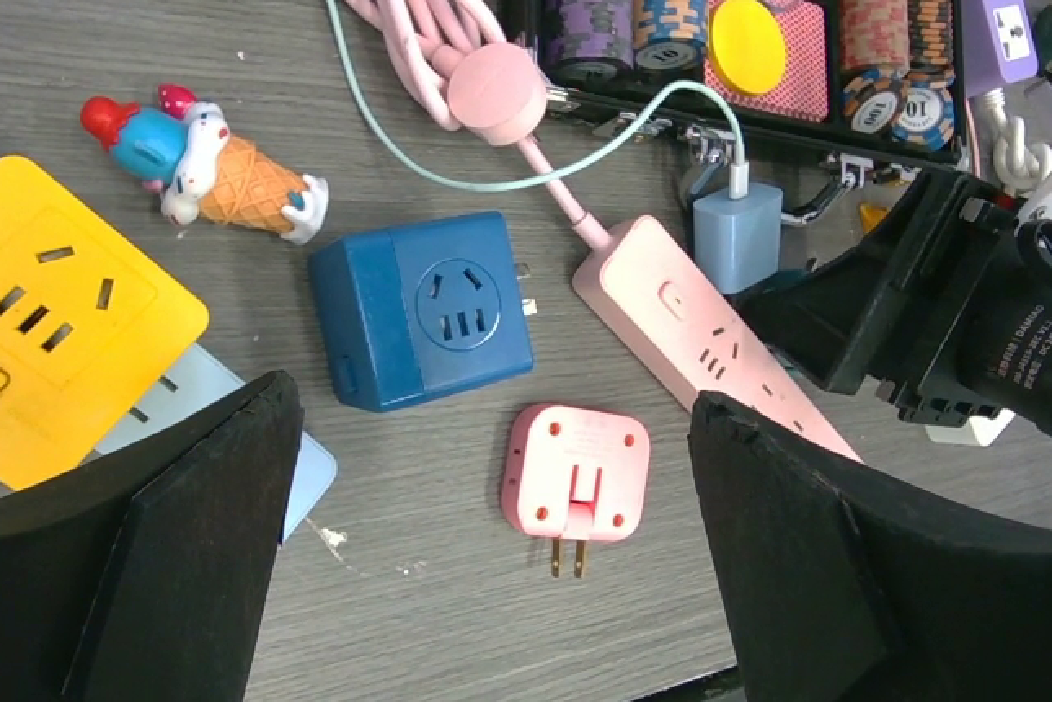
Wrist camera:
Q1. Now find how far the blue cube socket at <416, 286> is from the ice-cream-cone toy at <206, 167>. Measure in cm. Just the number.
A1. 7.6

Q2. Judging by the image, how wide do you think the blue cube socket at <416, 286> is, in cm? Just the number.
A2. 7.4

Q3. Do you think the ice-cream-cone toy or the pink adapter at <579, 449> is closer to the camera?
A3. ice-cream-cone toy

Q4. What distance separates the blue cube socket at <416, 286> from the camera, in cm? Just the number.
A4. 23.2

